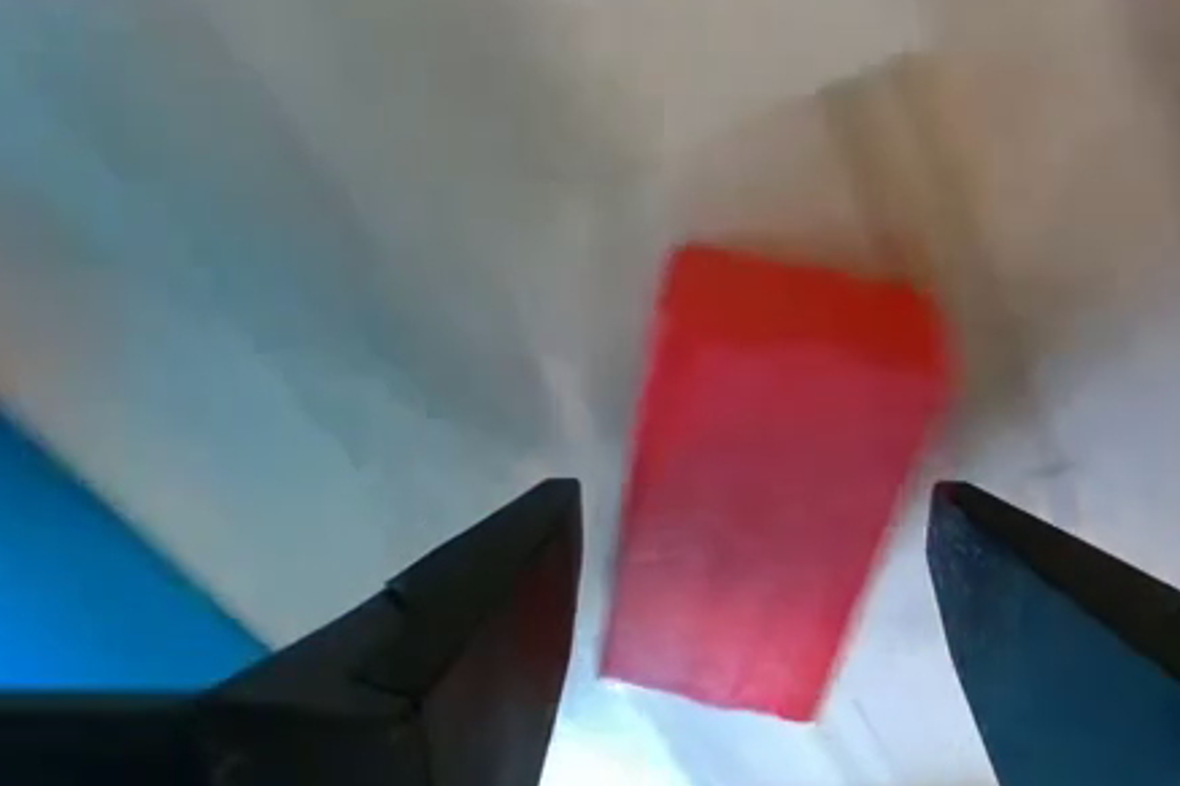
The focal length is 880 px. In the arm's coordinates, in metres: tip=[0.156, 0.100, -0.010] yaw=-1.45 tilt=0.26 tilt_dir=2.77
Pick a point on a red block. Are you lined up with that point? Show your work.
Red block: pixel (765, 479)
Spot straight below the gripper: (773, 525)
Offset right in the picture: about -0.001 m
Offset up in the picture: about 0.015 m
Picture right, in the arm's axes = (cos(yaw), sin(yaw)) = (cos(-1.45), sin(-1.45)) = (0.121, -0.993)
Picture up, in the arm's axes = (-sin(yaw), cos(yaw)) = (0.993, 0.121)
Move = offset right * picture right + offset up * picture up = -0.001 * (0.121, -0.993) + 0.015 * (0.993, 0.121) = (0.015, 0.003) m
Target = tip + move = (0.156, 0.100) + (0.015, 0.003) = (0.171, 0.103) m
Distance to move = sqrt(0.015^2 + 0.003^2) = 0.015 m
Lined up (within 0.02 m)? 0.015 < 0.02, so yes
